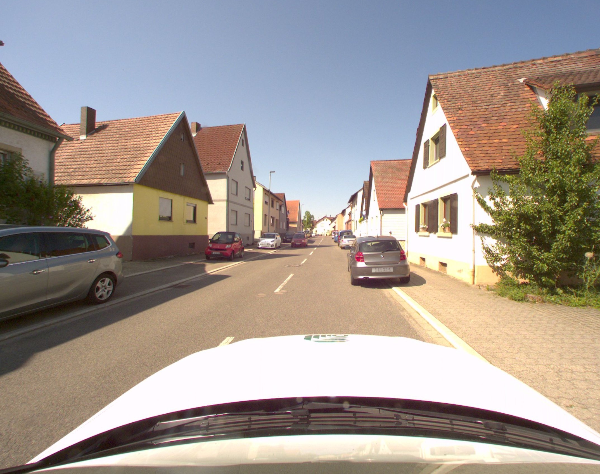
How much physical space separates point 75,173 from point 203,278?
1014 centimetres

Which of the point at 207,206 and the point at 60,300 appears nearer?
the point at 60,300

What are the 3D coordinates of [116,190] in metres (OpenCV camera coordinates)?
(-8.41, -2.12, 13.27)

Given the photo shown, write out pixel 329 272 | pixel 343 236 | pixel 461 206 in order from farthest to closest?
pixel 343 236 → pixel 329 272 → pixel 461 206

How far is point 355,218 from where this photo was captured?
41491mm

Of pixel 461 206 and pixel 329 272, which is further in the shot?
pixel 329 272

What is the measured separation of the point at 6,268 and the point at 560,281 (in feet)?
35.2

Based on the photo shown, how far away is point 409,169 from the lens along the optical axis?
1272 centimetres

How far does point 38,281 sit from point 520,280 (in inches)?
410

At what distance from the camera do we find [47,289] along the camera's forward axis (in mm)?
5141

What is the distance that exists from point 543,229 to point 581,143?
11.1 feet

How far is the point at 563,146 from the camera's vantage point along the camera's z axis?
5.17 metres

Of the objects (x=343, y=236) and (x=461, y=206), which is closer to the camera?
(x=461, y=206)

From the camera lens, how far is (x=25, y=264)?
4.84 meters

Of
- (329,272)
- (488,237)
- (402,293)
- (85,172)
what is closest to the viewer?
(402,293)

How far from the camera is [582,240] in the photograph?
5.28 m

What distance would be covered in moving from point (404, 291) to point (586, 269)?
378 centimetres

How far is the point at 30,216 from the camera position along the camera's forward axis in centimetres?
888

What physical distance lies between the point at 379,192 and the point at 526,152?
51.3 feet

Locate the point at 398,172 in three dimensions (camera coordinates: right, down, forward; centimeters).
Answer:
(848, -545, 2244)

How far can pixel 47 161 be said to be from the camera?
9336mm

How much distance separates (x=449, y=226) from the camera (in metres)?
8.94

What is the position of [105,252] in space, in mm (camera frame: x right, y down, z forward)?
(-4326, 342, 6495)
